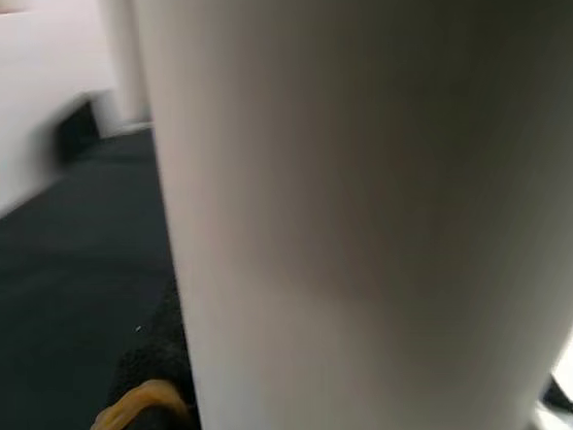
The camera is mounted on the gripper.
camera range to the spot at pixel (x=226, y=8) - 1.6 inches
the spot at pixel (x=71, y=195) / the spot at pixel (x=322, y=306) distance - 30.7 inches
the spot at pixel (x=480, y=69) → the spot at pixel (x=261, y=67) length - 0.8 inches
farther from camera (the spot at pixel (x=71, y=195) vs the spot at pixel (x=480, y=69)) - the spot at pixel (x=71, y=195)
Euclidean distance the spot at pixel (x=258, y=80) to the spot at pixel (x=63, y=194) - 31.4 inches
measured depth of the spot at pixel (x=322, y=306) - 2.1 inches
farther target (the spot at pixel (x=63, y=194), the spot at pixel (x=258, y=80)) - the spot at pixel (x=63, y=194)
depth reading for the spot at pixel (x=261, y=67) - 1.7 inches
